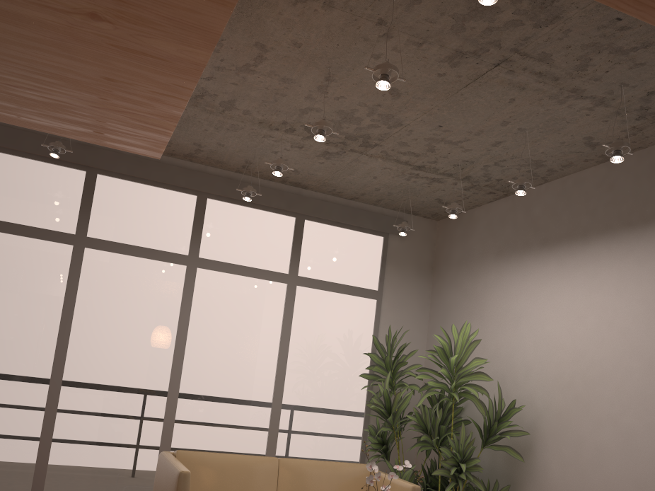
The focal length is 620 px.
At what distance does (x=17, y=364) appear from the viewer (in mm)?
5186

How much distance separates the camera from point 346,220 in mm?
6582

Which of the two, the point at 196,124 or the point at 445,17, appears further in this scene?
the point at 196,124

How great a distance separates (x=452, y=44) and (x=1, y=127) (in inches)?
155

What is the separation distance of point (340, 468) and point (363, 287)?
2185 millimetres

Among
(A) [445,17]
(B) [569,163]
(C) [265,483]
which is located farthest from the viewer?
(B) [569,163]

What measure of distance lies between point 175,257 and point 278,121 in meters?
1.77

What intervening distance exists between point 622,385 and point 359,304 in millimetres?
2808

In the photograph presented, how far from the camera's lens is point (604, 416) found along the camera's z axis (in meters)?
4.43

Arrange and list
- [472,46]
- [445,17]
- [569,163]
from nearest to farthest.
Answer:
[445,17] → [472,46] → [569,163]

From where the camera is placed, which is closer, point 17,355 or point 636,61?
point 636,61

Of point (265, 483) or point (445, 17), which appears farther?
point (265, 483)

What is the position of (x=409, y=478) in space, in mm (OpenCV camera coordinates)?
(746, 2105, 5510)

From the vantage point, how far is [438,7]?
3.31m

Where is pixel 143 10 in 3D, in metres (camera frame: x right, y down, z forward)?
(-0.62, -0.79, 2.18)

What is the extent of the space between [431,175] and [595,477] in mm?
2800

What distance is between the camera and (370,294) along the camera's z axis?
660cm

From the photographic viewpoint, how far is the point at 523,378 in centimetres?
528

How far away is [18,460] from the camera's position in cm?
506

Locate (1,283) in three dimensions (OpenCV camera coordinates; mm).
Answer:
(-2787, 321, 5246)

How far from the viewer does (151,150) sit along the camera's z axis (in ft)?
11.6

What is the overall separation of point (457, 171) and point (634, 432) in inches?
98.9

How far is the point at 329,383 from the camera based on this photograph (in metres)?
6.27
